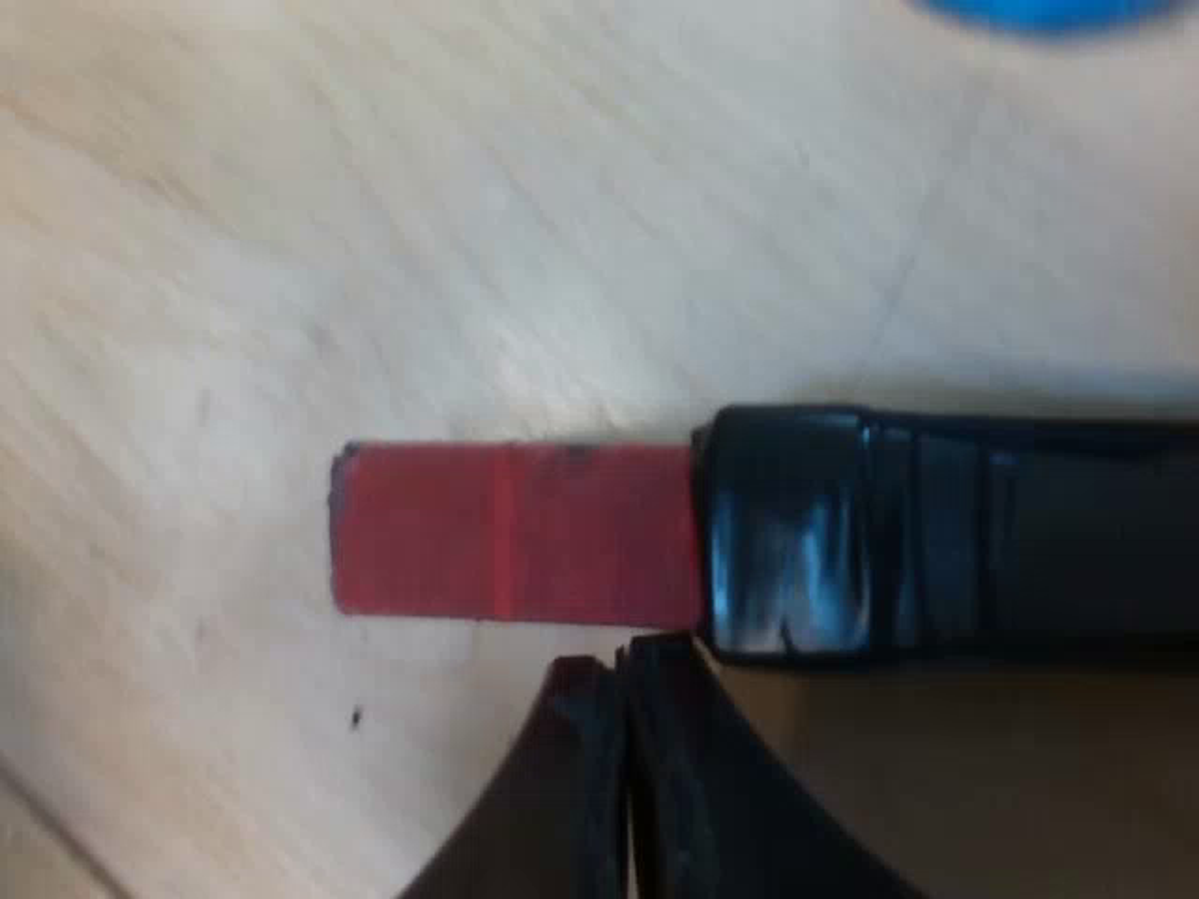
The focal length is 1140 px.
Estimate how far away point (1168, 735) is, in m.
0.119
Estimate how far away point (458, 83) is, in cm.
15.3
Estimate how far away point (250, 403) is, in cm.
17.5
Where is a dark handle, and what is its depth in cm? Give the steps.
Location: (872, 534)
Edge pixels: (947, 416), (947, 658)
Apparent span = 658 - 416 = 242 px
Real span ≈ 2.3 cm
Distance from the camera = focal length * real span / apparent span = 1140 * 2.3 / 242 = 10.8 cm
